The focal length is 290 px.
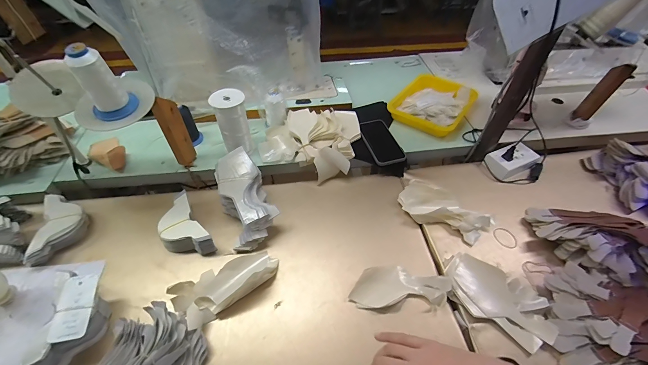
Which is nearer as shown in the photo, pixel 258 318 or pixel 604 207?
pixel 258 318

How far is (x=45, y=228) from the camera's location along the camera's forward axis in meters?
0.591

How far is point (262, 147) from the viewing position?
2.524 feet

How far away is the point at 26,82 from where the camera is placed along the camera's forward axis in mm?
515

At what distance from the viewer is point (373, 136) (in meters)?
0.791

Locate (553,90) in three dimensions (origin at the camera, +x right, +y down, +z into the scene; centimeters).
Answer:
(73.3, -29.4, 94.2)

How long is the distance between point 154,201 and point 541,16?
0.879m

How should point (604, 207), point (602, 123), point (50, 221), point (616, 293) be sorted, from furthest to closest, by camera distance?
point (602, 123) → point (604, 207) → point (50, 221) → point (616, 293)

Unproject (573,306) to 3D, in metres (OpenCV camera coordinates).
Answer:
(0.429, 0.213, 0.507)

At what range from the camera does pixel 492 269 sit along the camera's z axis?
0.560m

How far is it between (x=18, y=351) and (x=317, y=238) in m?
0.540

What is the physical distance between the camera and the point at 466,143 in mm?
786

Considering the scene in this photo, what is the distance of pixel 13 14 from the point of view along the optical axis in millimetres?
627

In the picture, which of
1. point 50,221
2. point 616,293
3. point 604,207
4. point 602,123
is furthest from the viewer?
point 602,123

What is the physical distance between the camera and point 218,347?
501 mm

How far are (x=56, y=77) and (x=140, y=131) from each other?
0.867 ft

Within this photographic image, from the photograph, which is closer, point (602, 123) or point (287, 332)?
point (287, 332)

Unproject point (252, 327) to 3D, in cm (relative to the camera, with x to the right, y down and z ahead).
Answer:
(-12.6, 25.6, 52.1)

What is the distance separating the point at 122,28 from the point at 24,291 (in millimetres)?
647

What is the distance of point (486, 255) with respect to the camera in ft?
2.003

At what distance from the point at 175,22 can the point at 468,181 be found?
825 mm

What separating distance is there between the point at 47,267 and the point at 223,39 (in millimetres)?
627

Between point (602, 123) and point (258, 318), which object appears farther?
point (602, 123)
